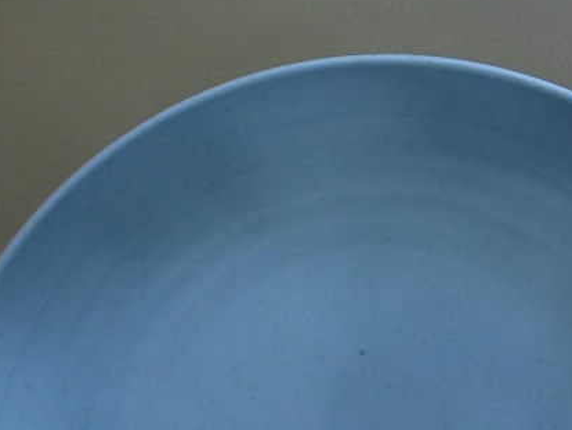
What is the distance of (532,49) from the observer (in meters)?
0.178

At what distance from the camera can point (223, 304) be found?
185 mm

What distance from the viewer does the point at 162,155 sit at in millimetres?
172

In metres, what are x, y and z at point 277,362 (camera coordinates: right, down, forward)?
(-0.002, 0.041, 0.181)

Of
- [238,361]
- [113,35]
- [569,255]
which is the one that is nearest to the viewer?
[569,255]

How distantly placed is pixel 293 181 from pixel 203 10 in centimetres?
6.8

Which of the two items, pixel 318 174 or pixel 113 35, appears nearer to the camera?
pixel 318 174

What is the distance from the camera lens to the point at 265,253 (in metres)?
0.184

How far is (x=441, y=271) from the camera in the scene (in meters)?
0.174

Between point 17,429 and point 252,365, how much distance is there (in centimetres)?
6.3

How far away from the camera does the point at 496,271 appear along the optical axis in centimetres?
17.0

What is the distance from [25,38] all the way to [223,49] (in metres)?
0.069

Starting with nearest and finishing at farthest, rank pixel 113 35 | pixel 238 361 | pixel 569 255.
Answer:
pixel 569 255 < pixel 238 361 < pixel 113 35

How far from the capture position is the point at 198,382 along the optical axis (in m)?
0.185

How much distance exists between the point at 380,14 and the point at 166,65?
69mm

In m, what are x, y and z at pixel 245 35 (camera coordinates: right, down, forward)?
(-0.013, -0.057, 0.200)

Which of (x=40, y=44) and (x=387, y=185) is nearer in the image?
(x=387, y=185)

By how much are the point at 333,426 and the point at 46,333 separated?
0.266 feet

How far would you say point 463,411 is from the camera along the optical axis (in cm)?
16.8

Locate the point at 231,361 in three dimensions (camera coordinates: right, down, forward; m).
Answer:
(-0.015, 0.041, 0.184)

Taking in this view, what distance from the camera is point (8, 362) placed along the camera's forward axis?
17.8 cm

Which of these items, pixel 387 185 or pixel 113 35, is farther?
pixel 113 35

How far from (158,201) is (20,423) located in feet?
0.225
